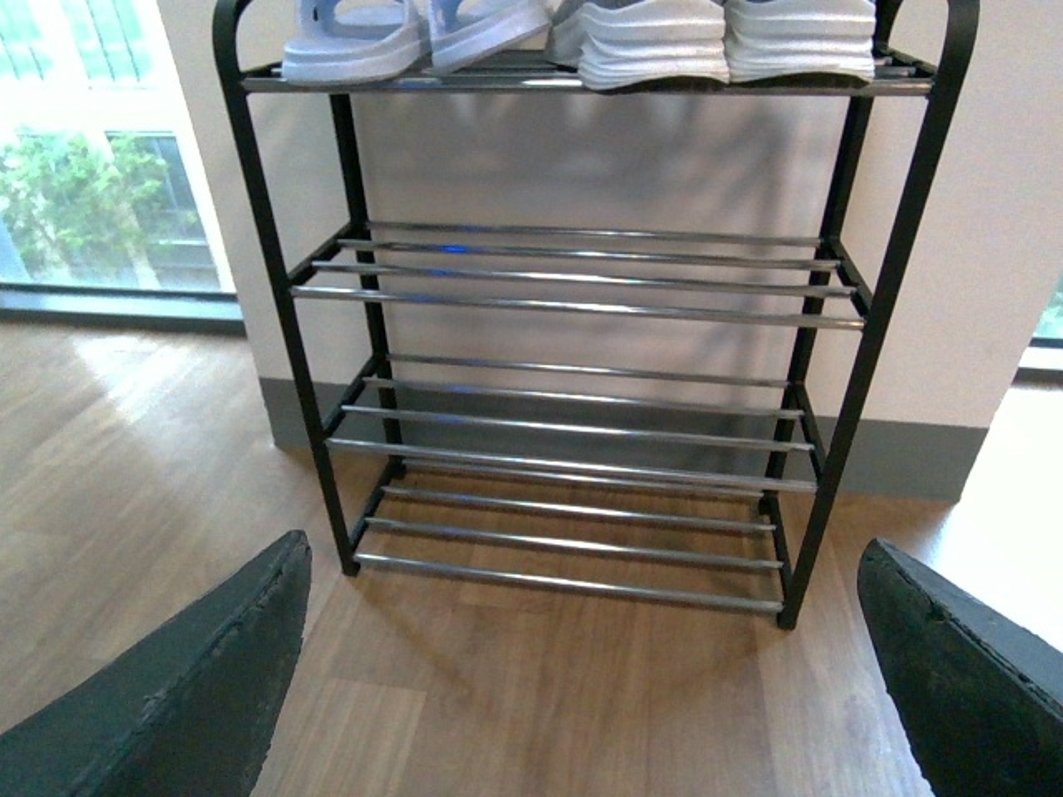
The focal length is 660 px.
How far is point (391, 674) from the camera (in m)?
0.71
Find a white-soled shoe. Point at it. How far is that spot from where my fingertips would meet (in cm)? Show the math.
Where the fingertips would meet: at (583, 554), depth ~ 10.0 cm
White-soled shoe: at (776, 37), depth ~ 39.9 cm
Forward = object depth - fingertip depth = 39.9 - 10.0 = 29.9 cm
Right of the fingertips ~ 14.1 cm
Down from the fingertips ~ -24.7 cm
Distance = sqrt(forward**2 + right**2 + down**2) = sqrt(29.9**2 + 14.1**2 + (-24.7)**2) = 41.3 cm
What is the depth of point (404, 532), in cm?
86.7
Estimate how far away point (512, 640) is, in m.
0.74
